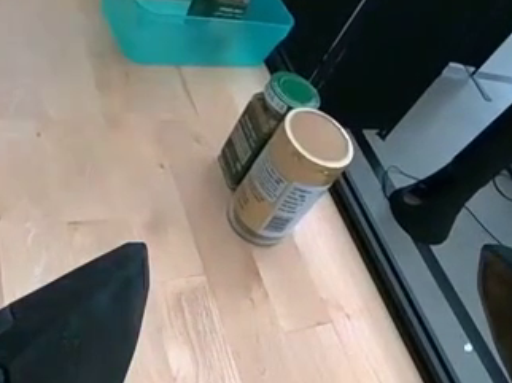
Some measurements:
### gripper pushed 70cm where it points... still short of the smooth blue tub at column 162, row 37? Write 1 for yes and 0 for no.
0

### the move, not forward, that aims the claw at the smooth blue tub (cm)? Roughly is fine.
Left by 11cm; up by 0cm

### how far to the green-lidded jar at column 290, row 92 from the fingertips
(Unit: cm) Roughly is fine.
About 31cm

